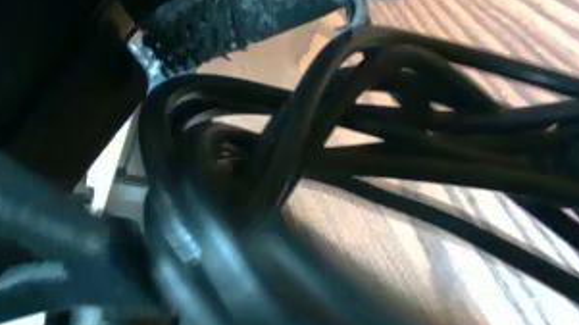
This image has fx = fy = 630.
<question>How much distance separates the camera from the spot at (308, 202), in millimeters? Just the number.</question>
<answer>463</answer>
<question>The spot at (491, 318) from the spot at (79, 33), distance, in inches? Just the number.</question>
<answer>8.7</answer>
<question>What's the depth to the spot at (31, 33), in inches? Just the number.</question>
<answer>4.6</answer>
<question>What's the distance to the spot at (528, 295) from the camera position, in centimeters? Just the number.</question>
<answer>27.1</answer>
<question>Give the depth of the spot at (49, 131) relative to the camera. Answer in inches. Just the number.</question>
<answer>5.1</answer>
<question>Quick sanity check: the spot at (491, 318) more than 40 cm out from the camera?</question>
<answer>no</answer>
